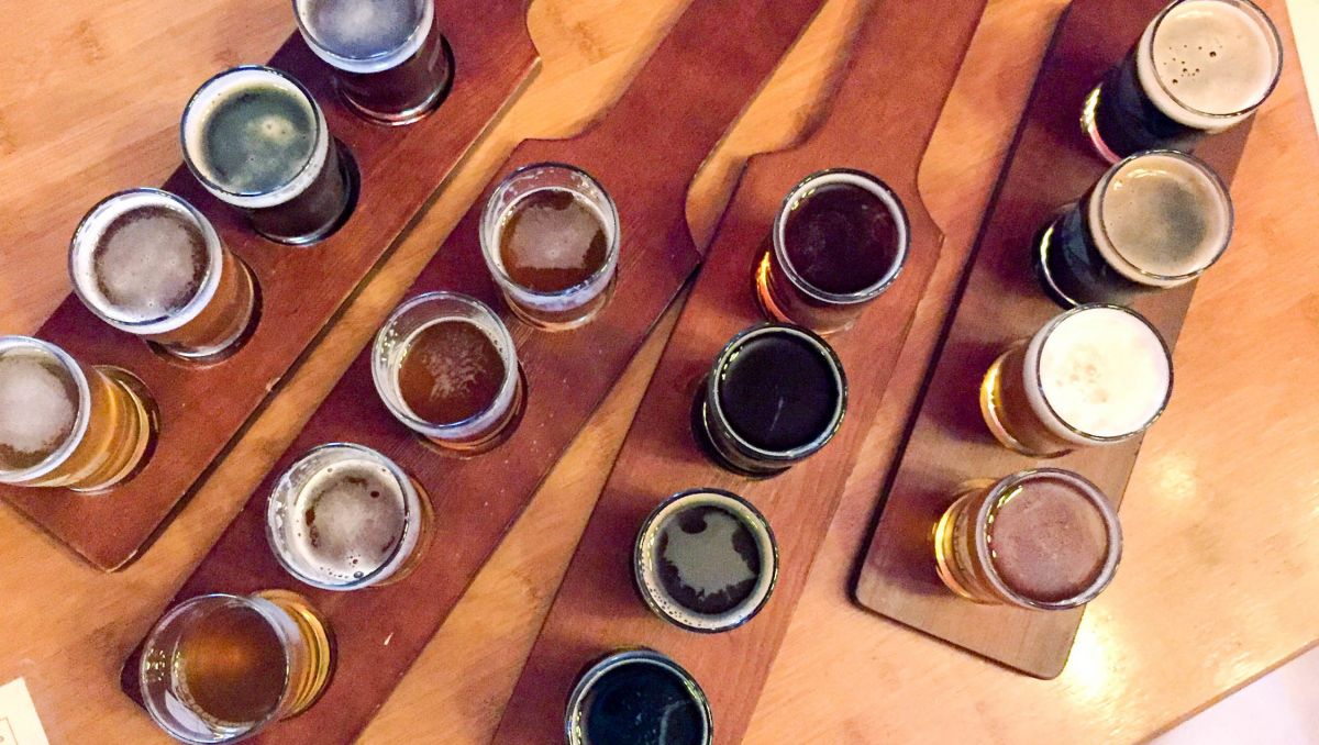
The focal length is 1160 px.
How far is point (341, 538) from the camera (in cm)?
47.8
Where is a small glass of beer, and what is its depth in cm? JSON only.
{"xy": [1077, 382], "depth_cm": 49.9}
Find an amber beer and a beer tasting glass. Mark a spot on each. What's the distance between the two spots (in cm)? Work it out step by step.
Amber beer: pixel (1029, 541), depth ≈ 48.7 cm
Beer tasting glass: pixel (1137, 232), depth ≈ 51.4 cm
Offset across the image ≈ 14.5 cm
Depth offset = 51.4 − 48.7 = 2.7 cm
Distance = √(offset across the image² + depth offset²) = √(14.5² + 2.7²) = 14.7 cm
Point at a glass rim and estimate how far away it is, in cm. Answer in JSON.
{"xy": [167, 318], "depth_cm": 45.3}
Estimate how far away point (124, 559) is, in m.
0.478
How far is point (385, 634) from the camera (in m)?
0.476
